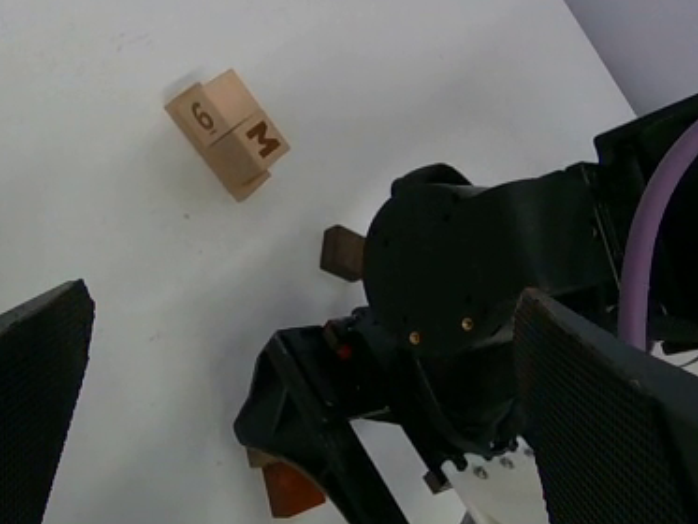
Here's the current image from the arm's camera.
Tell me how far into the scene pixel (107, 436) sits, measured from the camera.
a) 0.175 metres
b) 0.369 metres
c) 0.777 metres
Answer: b)
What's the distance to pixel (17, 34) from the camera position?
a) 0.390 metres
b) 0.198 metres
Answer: a)
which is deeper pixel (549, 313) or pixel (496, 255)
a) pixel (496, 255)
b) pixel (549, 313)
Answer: a)
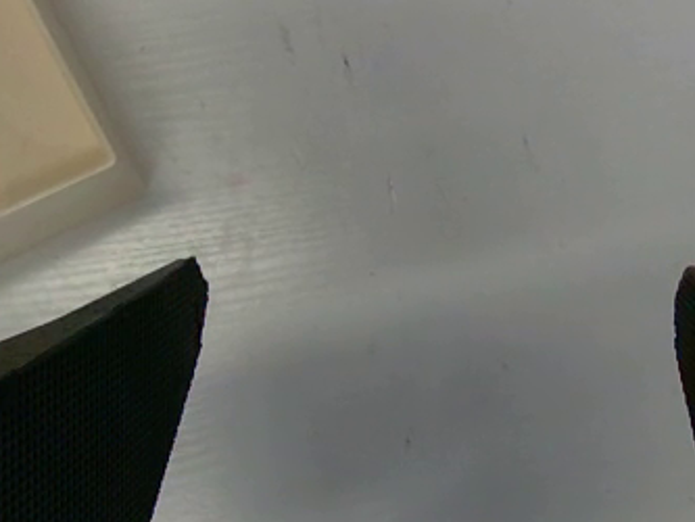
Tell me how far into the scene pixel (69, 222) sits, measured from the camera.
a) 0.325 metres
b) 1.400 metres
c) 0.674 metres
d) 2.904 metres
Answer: a)
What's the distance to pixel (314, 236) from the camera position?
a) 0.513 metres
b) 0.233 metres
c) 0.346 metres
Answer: c)
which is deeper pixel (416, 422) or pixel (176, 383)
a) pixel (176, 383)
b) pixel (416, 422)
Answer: b)
